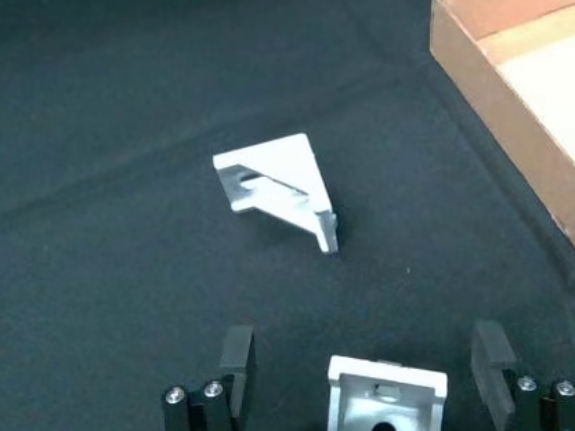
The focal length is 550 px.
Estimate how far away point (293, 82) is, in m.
0.292
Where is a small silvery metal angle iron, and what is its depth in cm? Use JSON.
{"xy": [386, 410], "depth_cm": 18.3}
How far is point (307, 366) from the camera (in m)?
0.206
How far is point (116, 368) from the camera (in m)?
0.211
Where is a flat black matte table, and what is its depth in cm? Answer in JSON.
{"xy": [49, 234], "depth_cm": 25.0}
